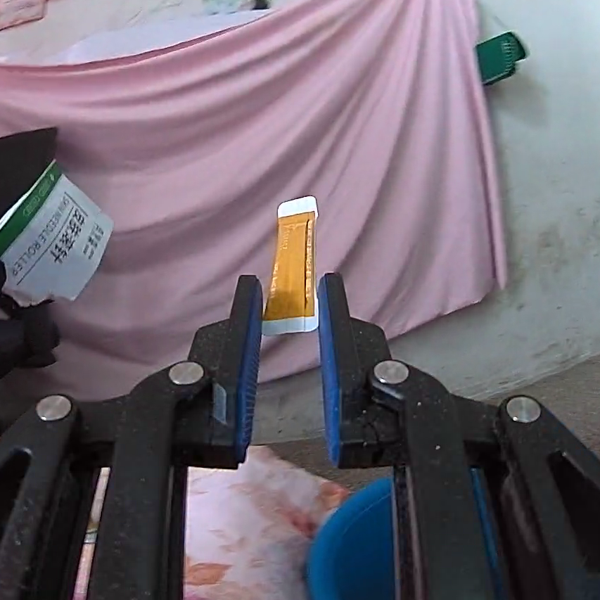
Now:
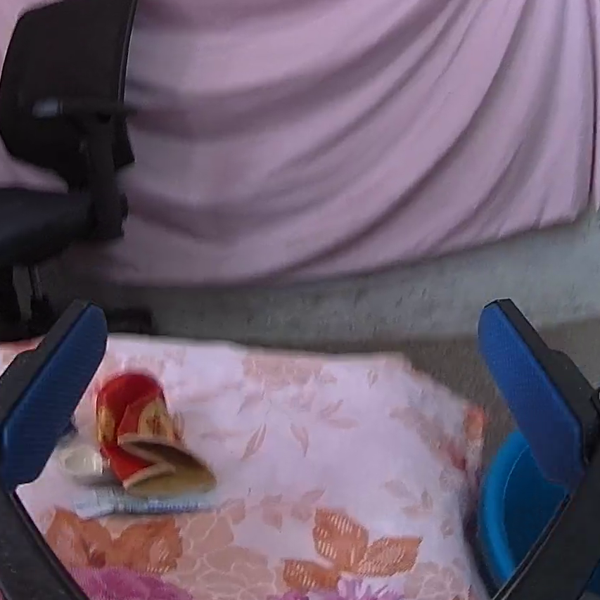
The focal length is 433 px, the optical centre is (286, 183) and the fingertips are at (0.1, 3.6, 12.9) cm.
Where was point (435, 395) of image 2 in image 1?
[288, 474]
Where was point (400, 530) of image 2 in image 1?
[215, 560]
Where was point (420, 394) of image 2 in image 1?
[267, 473]
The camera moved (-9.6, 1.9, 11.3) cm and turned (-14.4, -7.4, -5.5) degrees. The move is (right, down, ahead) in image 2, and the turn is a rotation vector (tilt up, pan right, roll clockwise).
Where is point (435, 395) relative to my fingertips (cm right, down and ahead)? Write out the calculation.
Match in image 1: (288, 474)
Lens distortion: too large to triangulate
Estimated depth ≈ 31.3 cm
Right of the camera ≈ 12.4 cm
Down from the camera ≈ 17.6 cm
From the fingertips = (right, down, depth) - fingertips = (12.4, 17.6, 31.3) - (0.1, 3.6, 12.9) = (12.3, 14.0, 18.4) cm
Between the fingers? no
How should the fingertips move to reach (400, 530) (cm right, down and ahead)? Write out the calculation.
Match in image 1: (215, 560)
Lens distortion: too large to triangulate
Estimated depth ≈ 16.0 cm
Right of the camera ≈ 5.7 cm
Down from the camera ≈ 17.5 cm
From the fingertips = (right, down, depth) - fingertips = (5.7, 17.5, 16.0) - (0.1, 3.6, 12.9) = (5.6, 13.9, 3.1) cm
Between the fingers? no
